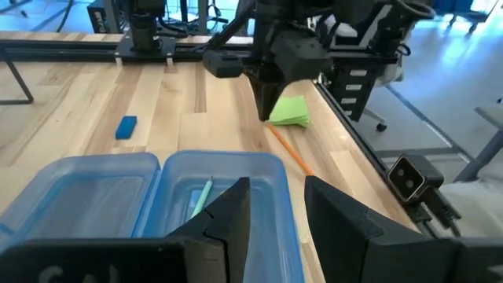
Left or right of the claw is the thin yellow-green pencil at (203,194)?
left
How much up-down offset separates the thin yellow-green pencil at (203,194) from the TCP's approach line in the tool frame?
down 4.1in
